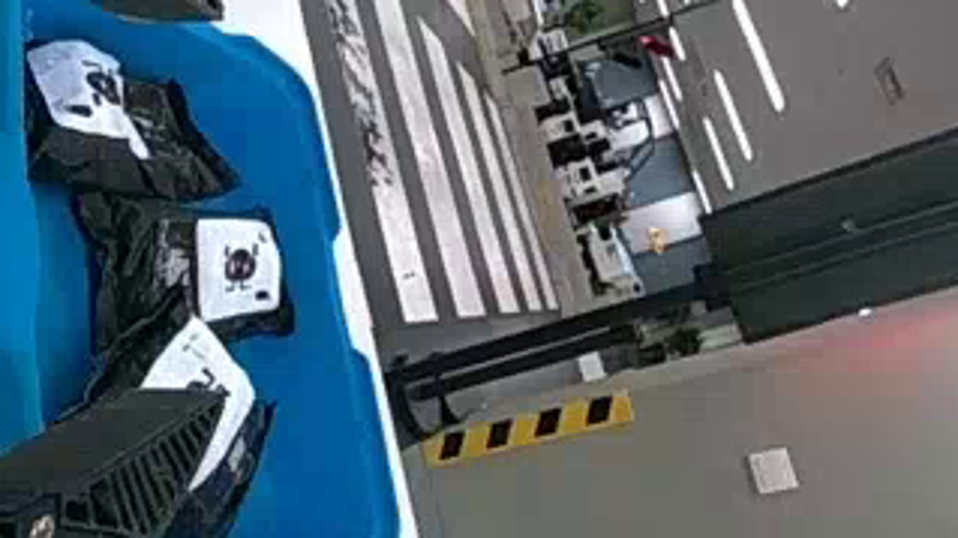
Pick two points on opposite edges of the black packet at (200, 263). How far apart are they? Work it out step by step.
True size: about 10.6 cm
Opposite edges: (100, 273), (279, 256)
Size in the image = sqrt((279 - 100)^2 + (273 - 256)^2) = 180 px
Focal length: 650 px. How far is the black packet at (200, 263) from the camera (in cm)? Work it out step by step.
Depth = focal length * true size / size in the image = 650 * 10.6 / 180 = 38.3 cm
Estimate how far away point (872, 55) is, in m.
4.062
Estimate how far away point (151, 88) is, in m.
0.376
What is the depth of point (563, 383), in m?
5.554
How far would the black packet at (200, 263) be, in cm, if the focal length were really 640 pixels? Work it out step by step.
Depth = focal length * true size / size in the image = 640 * 10.6 / 180 = 37.7 cm
